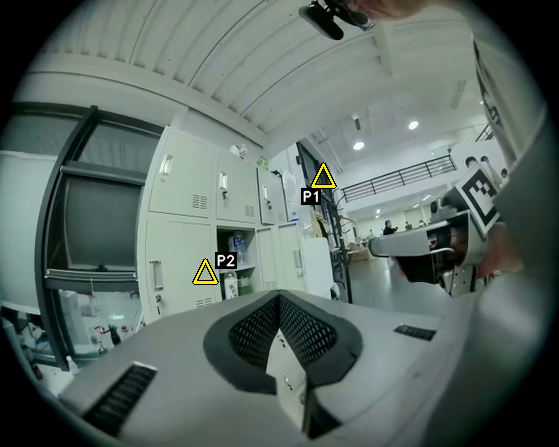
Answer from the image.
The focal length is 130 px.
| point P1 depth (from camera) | 5.20 meters |
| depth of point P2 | 0.49 meters |
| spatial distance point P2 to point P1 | 5.64 meters |
